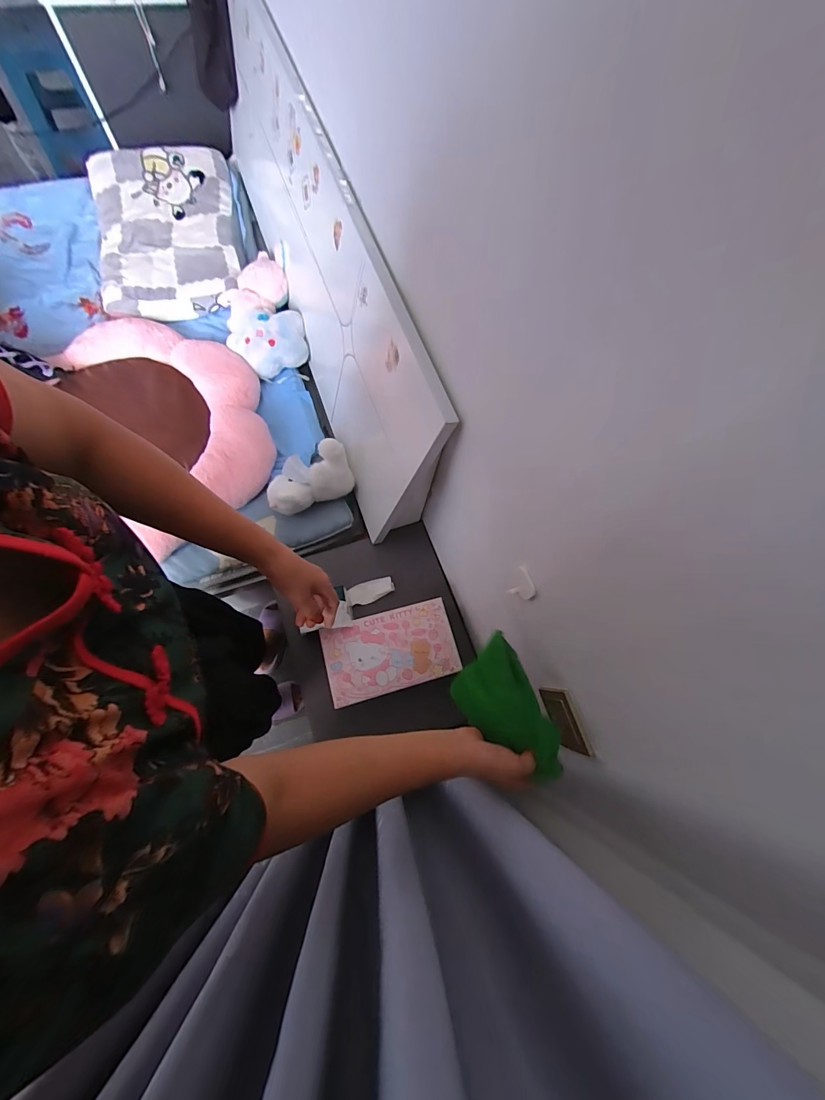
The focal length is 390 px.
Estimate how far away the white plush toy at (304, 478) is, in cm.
93.0
